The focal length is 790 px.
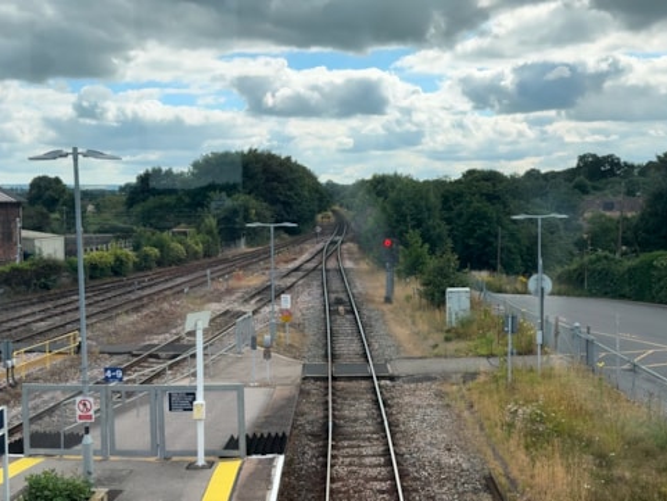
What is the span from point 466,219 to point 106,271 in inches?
1253

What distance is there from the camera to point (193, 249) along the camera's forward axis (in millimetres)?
65533

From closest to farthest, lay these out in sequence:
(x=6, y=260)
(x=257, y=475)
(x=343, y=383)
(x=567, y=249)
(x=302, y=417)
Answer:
(x=257, y=475) < (x=302, y=417) < (x=343, y=383) < (x=6, y=260) < (x=567, y=249)

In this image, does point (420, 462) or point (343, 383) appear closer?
point (420, 462)

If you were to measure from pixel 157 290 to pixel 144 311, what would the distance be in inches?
299

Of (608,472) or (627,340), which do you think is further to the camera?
(627,340)

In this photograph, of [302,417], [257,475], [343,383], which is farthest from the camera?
[343,383]

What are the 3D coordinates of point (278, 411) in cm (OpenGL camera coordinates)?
(-124, -360, -1774)

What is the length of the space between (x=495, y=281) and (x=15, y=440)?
40983 mm

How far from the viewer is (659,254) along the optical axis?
42.9 m

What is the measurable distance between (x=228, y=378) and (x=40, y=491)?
36.7ft

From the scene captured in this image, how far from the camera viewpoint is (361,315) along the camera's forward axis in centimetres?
3445

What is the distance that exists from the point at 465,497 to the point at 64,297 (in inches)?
1273

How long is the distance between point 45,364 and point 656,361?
18.4m

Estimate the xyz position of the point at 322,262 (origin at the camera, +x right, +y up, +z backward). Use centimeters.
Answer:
(-86, -98, -6184)

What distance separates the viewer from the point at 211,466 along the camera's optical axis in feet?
44.4

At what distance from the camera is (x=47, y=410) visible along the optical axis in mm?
17285

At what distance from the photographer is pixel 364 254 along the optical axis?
66.9m

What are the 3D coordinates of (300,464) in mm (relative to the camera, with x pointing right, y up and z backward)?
(-610, -3931, -14561)

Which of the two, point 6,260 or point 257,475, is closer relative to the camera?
point 257,475

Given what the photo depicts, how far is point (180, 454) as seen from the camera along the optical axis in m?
14.1

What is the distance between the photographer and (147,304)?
125 feet

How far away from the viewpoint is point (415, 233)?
45032 millimetres
